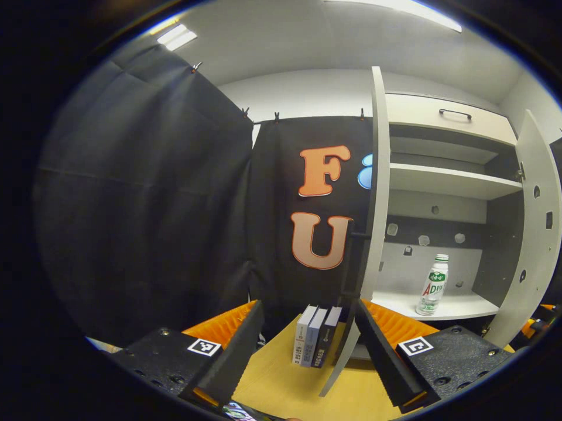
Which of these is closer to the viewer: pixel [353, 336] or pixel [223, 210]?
pixel [353, 336]

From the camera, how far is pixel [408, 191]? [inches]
~23.6 inches

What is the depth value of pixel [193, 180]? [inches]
~28.7 inches

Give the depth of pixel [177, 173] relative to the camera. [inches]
~25.3 inches

